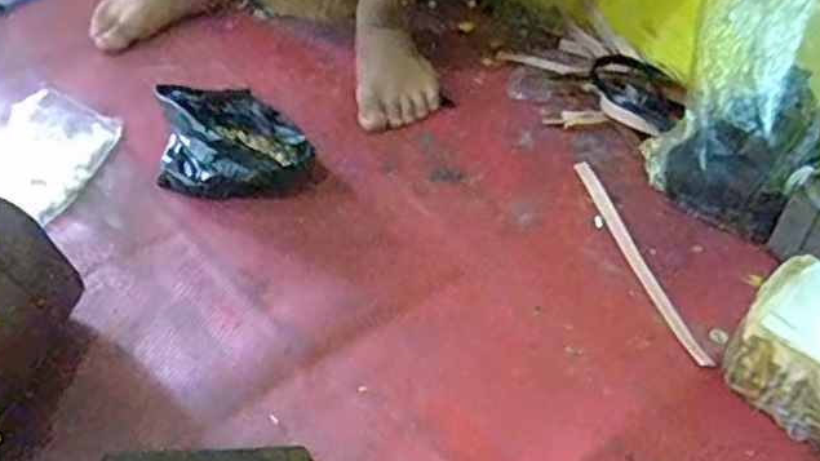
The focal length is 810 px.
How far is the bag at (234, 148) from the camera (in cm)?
87.7
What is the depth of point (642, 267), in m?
0.831
